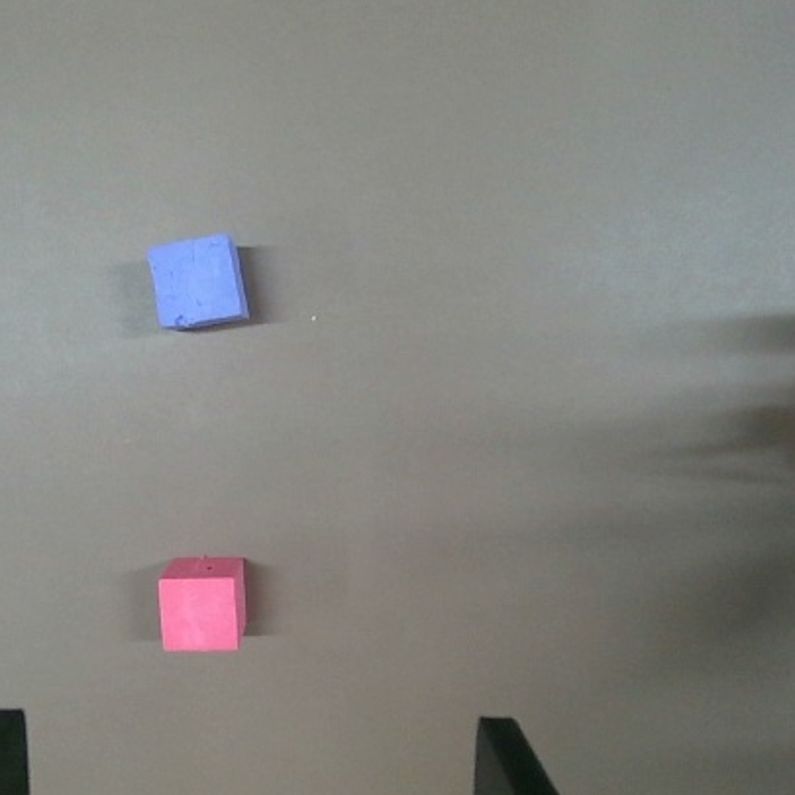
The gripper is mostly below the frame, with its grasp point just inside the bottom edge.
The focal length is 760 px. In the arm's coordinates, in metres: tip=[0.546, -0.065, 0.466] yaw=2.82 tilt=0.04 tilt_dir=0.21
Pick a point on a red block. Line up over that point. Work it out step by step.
Red block: pixel (201, 603)
Going straight down, the gripper lands at: (308, 485)
Error right in the picture ~ -0.083 m
Error up in the picture ~ -0.085 m
Picture right, in the arm's axes = (cos(yaw), sin(yaw)) = (cos(2.82), sin(2.82)) = (-0.949, 0.316)
Picture up, in the arm's axes = (-sin(yaw), cos(yaw)) = (-0.316, -0.949)
Move = error right * picture right + error up * picture up = -0.083 * (-0.949, 0.316) + (-0.085) * (-0.316, -0.949) = (0.106, 0.054) m
Target = tip + move = (0.546, -0.065) + (0.106, 0.054) = (0.652, -0.011) m
Length of the move = sqrt(0.106**2 + 0.054**2) = 0.119 m
Lined up to begin with (within 0.02 m)? 0.119 >= 0.02, so no
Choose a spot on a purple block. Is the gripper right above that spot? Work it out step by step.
Purple block: pixel (199, 285)
Going straight down, the gripper lands at: (308, 485)
Error right in the picture ~ -0.075 m
Error up in the picture ~ 0.156 m
Picture right, in the arm's axes = (cos(yaw), sin(yaw)) = (cos(2.82), sin(2.82)) = (-0.949, 0.316)
Picture up, in the arm's axes = (-sin(yaw), cos(yaw)) = (-0.316, -0.949)
Move = error right * picture right + error up * picture up = -0.075 * (-0.949, 0.316) + 0.156 * (-0.316, -0.949) = (0.022, -0.172) m
Target = tip + move = (0.546, -0.065) + (0.022, -0.172) = (0.568, -0.237) m
Length of the move = sqrt(0.022**2 + (-0.172)**2) = 0.173 m
Lined up (within 0.02 m)? 0.173 >= 0.02, so no
